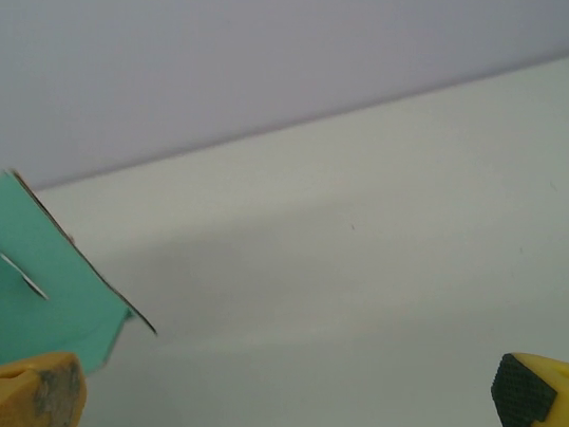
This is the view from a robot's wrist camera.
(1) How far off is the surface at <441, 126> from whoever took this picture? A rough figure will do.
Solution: 52 centimetres
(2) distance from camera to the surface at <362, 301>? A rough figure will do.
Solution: 37 centimetres
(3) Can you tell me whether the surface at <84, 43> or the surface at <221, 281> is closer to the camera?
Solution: The surface at <221, 281>
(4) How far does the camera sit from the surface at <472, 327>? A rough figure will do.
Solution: 32 centimetres
